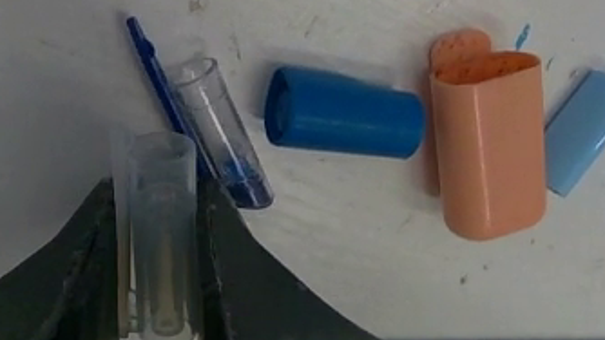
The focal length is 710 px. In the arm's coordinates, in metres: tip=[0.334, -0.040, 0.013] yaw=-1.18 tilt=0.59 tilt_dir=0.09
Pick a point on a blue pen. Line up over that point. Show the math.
Blue pen: pixel (144, 47)
Going straight down, the gripper lands at: (166, 192)
Offset right in the picture ≈ -0.004 m
Offset up in the picture ≈ 0.031 m
Picture right, in the arm's axes = (cos(yaw), sin(yaw)) = (cos(-1.18), sin(-1.18)) = (0.381, -0.925)
Picture up, in the arm's axes = (-sin(yaw), cos(yaw)) = (0.925, 0.381)
Move = offset right * picture right + offset up * picture up = -0.004 * (0.381, -0.925) + 0.031 * (0.925, 0.381) = (0.027, 0.016) m
New position = tip + move = (0.334, -0.040) + (0.027, 0.016) = (0.361, -0.024) m
Distance to move = sqrt(0.027^2 + 0.016^2) = 0.031 m
Lined up already (within 0.02 m)? 0.031 >= 0.02, so no
